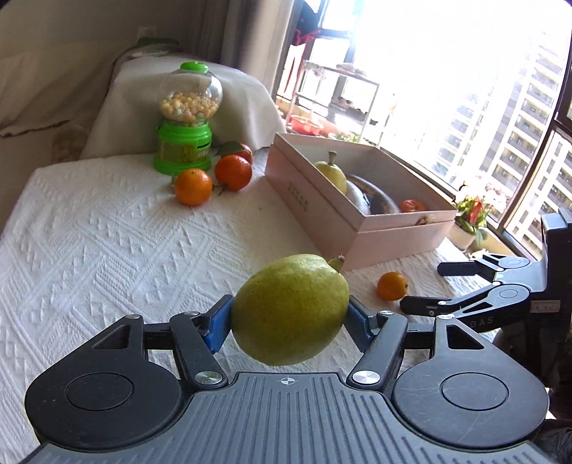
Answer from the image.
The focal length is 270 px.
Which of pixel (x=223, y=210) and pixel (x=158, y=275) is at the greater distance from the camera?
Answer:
pixel (x=223, y=210)
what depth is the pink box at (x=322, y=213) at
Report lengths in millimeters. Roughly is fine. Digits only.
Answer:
268
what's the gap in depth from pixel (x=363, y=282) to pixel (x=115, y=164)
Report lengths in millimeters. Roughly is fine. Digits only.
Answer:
56
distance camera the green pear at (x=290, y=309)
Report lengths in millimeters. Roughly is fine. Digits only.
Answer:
111
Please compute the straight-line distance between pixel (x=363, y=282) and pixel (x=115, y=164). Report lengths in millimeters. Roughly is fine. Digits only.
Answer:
355
